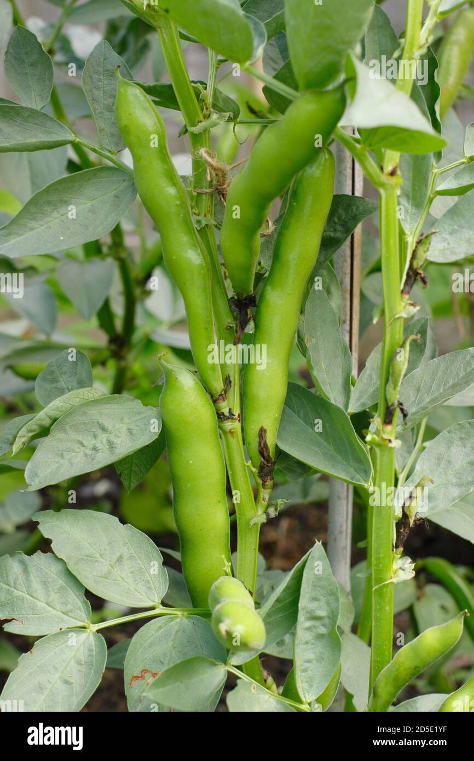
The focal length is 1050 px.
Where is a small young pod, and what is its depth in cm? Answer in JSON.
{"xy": [414, 661], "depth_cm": 47.4}
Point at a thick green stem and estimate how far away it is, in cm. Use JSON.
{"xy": [218, 304], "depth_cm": 51.1}
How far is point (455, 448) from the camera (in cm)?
51.7
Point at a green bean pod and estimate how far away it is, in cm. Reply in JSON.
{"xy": [171, 220], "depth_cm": 49.1}
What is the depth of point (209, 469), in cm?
49.9
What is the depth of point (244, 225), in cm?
47.2
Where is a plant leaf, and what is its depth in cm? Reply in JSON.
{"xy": [317, 627], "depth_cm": 48.5}
